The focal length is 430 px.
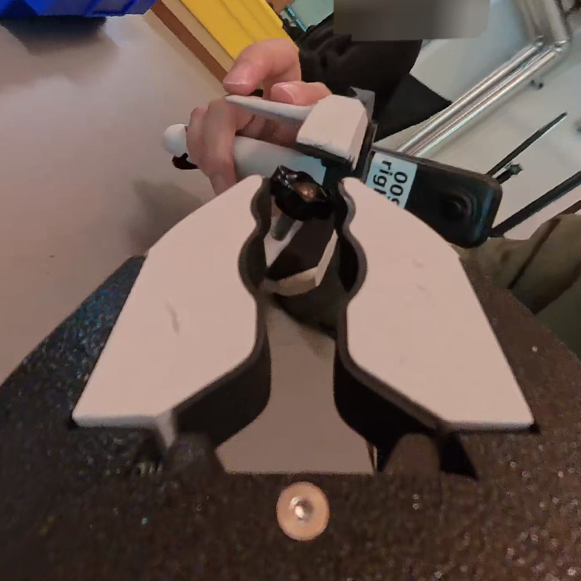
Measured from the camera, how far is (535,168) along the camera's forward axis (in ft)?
10.248

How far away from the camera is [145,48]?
431 millimetres

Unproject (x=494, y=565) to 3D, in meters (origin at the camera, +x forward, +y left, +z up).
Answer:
(0.050, -0.021, -0.028)

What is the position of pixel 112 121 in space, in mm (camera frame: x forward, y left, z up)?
(299, 130, 127)

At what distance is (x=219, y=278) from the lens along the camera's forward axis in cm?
8.9

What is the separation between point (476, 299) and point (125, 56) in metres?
0.417

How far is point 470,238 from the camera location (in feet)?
0.800

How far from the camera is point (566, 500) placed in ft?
0.189

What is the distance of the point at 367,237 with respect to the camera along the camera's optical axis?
98mm

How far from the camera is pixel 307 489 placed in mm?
56

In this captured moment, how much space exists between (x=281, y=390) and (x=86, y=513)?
24.2 cm

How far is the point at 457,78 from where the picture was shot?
381.0cm

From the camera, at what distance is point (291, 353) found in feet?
1.083

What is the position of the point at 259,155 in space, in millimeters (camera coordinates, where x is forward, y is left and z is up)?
(219, 17, 75)
